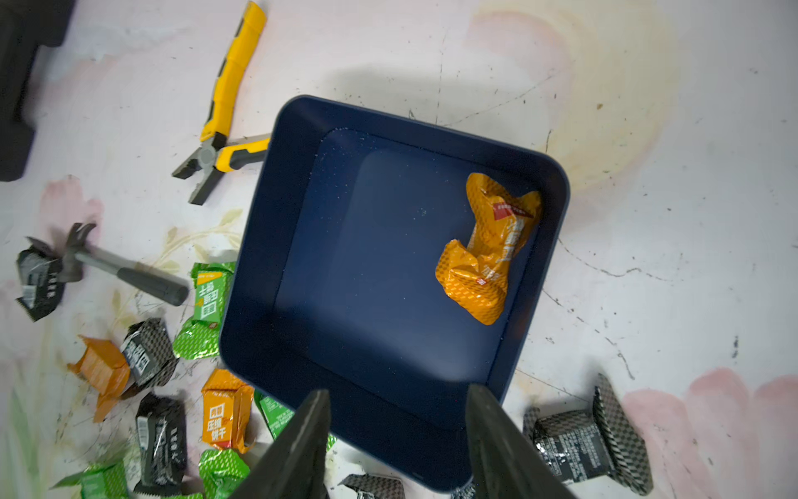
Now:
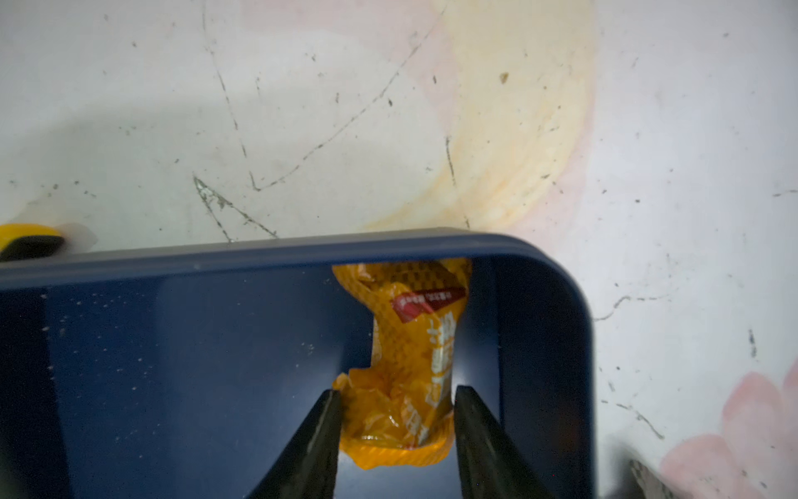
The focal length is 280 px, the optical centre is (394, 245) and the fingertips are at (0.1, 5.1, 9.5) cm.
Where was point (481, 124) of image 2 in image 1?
[574, 128]
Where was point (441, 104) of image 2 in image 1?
[553, 110]
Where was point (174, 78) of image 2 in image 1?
[419, 61]
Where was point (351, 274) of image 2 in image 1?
[476, 183]
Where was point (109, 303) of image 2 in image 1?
[345, 153]
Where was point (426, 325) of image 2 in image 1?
[507, 223]
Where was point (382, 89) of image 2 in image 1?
[522, 93]
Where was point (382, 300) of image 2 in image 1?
[488, 202]
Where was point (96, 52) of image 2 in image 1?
[390, 40]
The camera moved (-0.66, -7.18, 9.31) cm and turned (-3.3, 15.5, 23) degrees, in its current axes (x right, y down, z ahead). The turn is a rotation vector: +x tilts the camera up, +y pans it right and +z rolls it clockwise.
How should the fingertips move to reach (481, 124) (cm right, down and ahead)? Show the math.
In image 1: (574, 128)
Lens distortion: small, but non-square pixels can throw off triangulation
Depth by eye ≈ 11.7 cm
Right of the camera ≈ 3.6 cm
Down from the camera ≈ -4.7 cm
From the fingertips = (right, down, depth) - fingertips = (3.6, -4.7, 11.7) - (0.1, 5.1, 9.5) = (3.5, -9.8, 2.2) cm
Would closing now pinch that exact spot? no
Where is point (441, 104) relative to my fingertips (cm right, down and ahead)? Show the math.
In image 1: (553, 110)
Lens distortion: small, but non-square pixels can throw off triangulation
Depth by eye ≈ 11.6 cm
Right of the camera ≈ 1.9 cm
Down from the camera ≈ -5.4 cm
From the fingertips = (right, down, depth) - fingertips = (1.9, -5.4, 11.6) - (0.1, 5.1, 9.5) = (1.8, -10.5, 2.1) cm
Would closing now pinch that exact spot? no
